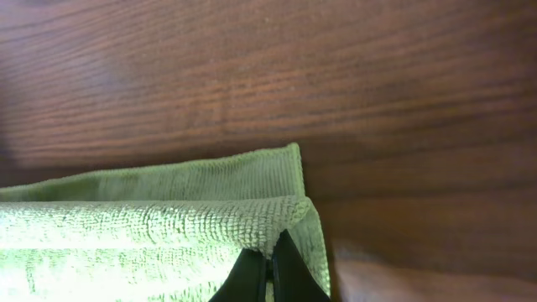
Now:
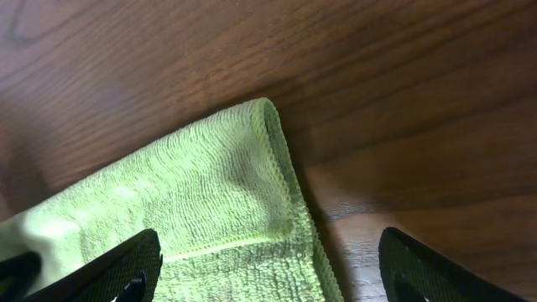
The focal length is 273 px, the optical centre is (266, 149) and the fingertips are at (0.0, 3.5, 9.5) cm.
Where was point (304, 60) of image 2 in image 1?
[331, 100]
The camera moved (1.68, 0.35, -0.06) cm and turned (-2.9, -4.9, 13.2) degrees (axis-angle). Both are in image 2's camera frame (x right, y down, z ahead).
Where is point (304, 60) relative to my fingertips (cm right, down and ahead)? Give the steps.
Same point in image 1: (331, 100)
Lens distortion: small
Corrected for the turn = (331, 100) rotated by (2.9, 4.9, -13.2) degrees = (342, 68)
Disparity in x = 342 - 304 = 38 px
Pixels from centre = 342 - 266 = 76 px
Depth = (focal length * move right - pixels from centre * move ahead) / disparity = (273 * 1.68 - 76 * (-0.06)) / 38 = (458.64 - (-4.56)) / 38 = 463.2 / 38 = 12.2 cm
Right of the camera = (x - centre x) * depth / focal length = (304 - 266) * 12.2 / 273 = 1.7 cm
Down from the camera = (y - centre y) * depth / focal length = (60 - 149) * 12.2 / 273 = -4.0 cm
Offset = (right, down, depth) - fingertips = (1.7, -4.0, 12.2) - (0.0, 3.5, 9.5) = (1.7, -7.5, 2.7) cm
Between the fingers? no
